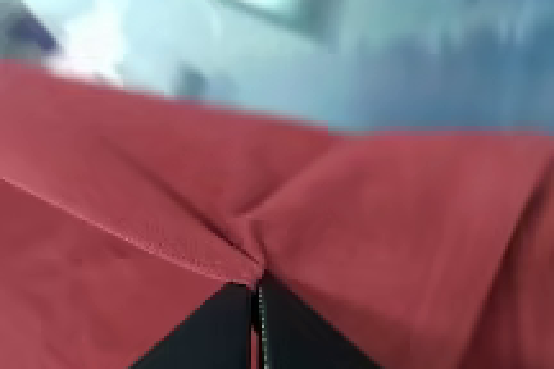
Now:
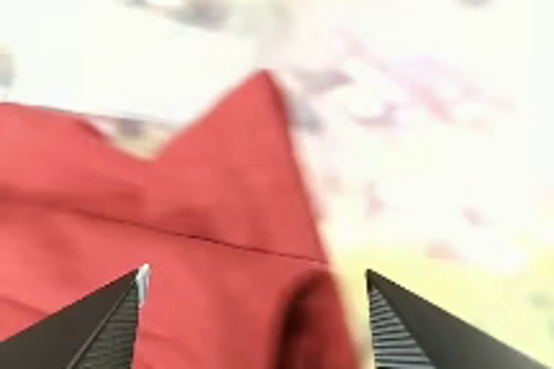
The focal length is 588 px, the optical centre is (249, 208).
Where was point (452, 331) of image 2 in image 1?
on the gripper
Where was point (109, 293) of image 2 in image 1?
on the gripper
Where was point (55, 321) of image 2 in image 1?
on the gripper
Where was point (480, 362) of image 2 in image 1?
on the gripper
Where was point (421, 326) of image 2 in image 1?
on the gripper
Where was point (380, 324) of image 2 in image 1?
on the gripper
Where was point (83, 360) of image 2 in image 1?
on the gripper
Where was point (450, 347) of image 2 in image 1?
on the gripper
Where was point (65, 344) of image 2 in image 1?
on the gripper
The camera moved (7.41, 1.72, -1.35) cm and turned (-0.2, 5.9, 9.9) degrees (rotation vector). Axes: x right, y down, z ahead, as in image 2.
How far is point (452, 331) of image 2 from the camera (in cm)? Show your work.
In image 1: it moves with the camera, so can't triangulate
Estimated depth: about 12.7 cm
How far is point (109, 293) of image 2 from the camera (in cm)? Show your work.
In image 1: it moves with the camera, so can't triangulate
Estimated depth: about 14.9 cm
